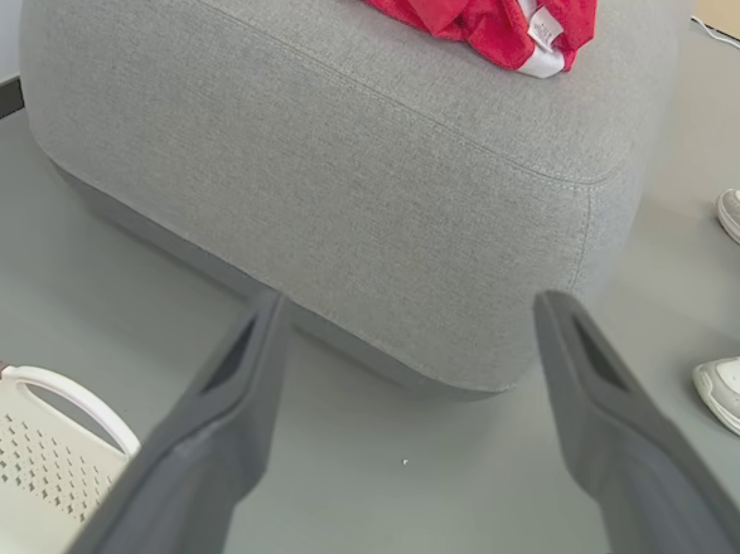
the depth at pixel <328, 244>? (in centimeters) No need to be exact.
50 cm.
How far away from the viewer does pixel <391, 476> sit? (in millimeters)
605 mm.
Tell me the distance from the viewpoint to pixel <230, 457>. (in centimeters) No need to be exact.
9 cm.
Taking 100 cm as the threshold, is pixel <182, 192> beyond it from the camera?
No.
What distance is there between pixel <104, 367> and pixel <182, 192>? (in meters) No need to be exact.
0.19 m.
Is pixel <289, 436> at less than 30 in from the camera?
Yes.
